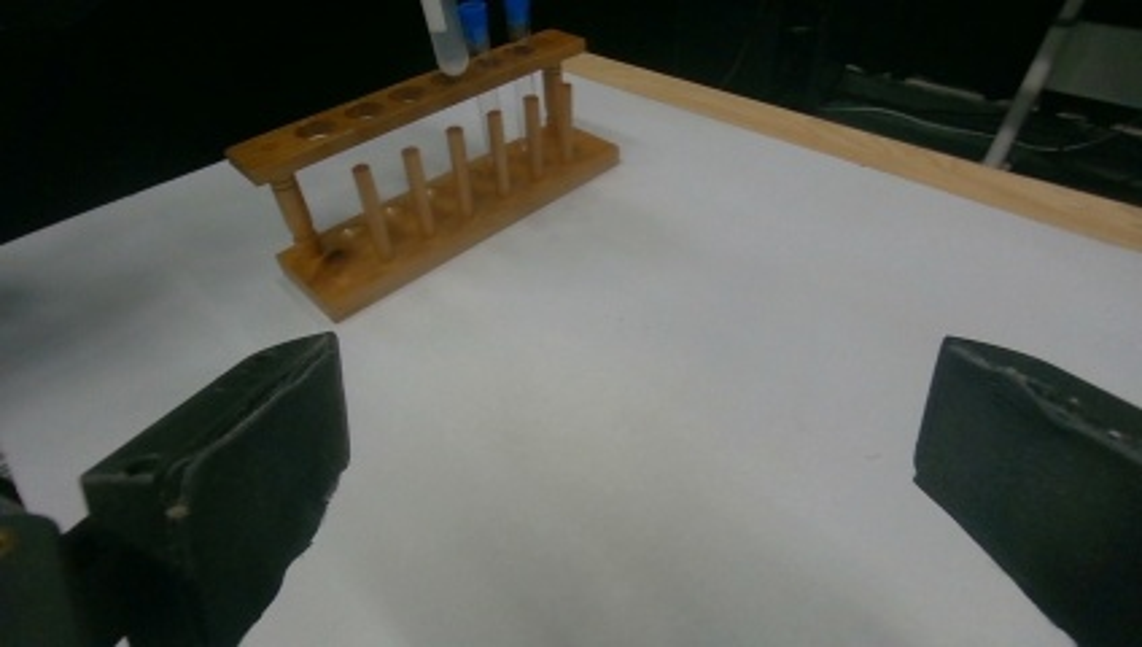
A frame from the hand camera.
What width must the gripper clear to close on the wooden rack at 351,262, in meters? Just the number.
0.102
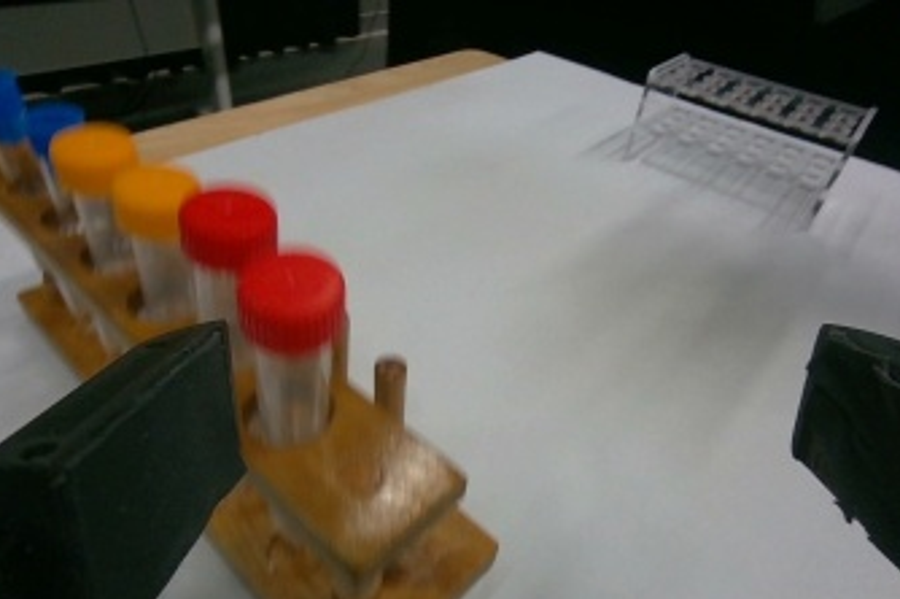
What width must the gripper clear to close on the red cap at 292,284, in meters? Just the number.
0.020
